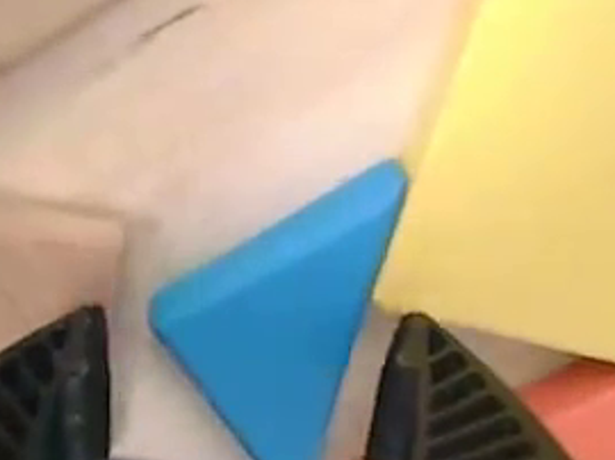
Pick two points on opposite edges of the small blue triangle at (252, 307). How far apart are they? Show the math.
Actual size ≈ 2.4 cm
Endpoints: (173, 282), (355, 340)
Size in pixels = √((355 − 173)² + (340 − 282)²) = 191 px
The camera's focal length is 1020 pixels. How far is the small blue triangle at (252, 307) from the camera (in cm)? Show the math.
Depth = focal length × actual size / size in pixels = 1020 × 2.4 / 191 = 12.8 cm
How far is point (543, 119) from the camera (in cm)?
11.8
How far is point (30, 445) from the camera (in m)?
0.10
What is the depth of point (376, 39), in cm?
11.7
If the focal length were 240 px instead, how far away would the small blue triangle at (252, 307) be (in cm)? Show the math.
Depth = focal length × actual size / size in pixels = 240 × 2.4 / 191 = 3.0 cm
